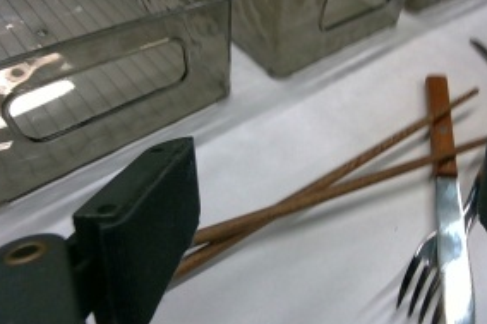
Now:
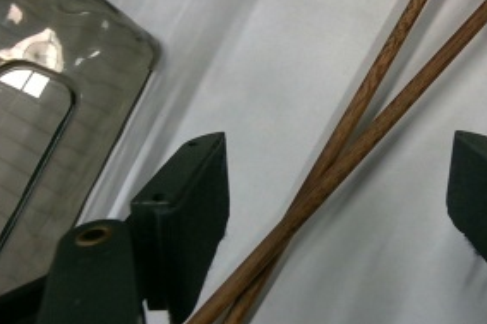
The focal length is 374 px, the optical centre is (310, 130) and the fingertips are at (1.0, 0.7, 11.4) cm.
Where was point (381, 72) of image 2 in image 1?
[359, 163]
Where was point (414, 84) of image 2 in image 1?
[375, 174]
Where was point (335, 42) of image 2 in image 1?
[336, 142]
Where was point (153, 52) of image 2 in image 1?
[223, 93]
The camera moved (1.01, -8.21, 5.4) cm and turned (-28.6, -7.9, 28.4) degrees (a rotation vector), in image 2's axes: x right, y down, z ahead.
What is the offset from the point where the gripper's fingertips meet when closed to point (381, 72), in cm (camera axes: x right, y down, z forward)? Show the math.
Same point in image 1: (359, 163)
Lens distortion: small
With the camera's turn undone = (359, 163) rotated by (28.6, 7.9, -28.4) degrees = (380, -74)
Shift in y = -74 − 72 = -146 px
Pixels from centre = -74 − 130 = -204 px
Depth = (focal length × move down − pixels from centre × move ahead) / shift = (374 × (-8.21) − (-204) × 5.4) / (-146) = (-3070.54 − (-1101.6)) / (-146) = -1968.94 / (-146) = 13.5 cm
Right of the camera = (x − centre x) × depth / focal length = (381 − 310) × 13.5 / 374 = 2.6 cm
Down from the camera = (y − centre y) × depth / focal length = (72 − 130) × 13.5 / 374 = -2.1 cm
Offset = (right, down, depth) − fingertips = (2.6, -2.1, 13.5) − (1.0, 0.7, 11.4) = (1.6, -2.8, 2.1) cm
Between the fingers? no
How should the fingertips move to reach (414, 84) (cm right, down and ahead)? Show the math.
Same point in image 1: (375, 174)
Lens distortion: small
With the camera's turn undone = (375, 174) rotated by (28.6, 7.9, -28.4) degrees = (402, -72)
Shift in y = -72 − 84 = -156 px
Pixels from centre = -72 − 130 = -202 px
Depth = (focal length × move down − pixels from centre × move ahead) / shift = (374 × (-8.21) − (-202) × 5.4) / (-156) = (-3070.54 − (-1090.8)) / (-156) = -1979.74 / (-156) = 12.7 cm
Right of the camera = (x − centre x) × depth / focal length = (414 − 310) × 12.7 / 374 = 3.5 cm
Down from the camera = (y − centre y) × depth / focal length = (84 − 130) × 12.7 / 374 = -1.6 cm
Offset = (right, down, depth) − fingertips = (3.5, -1.6, 12.7) − (1.0, 0.7, 11.4) = (2.5, -2.3, 1.3) cm
Between the fingers? no
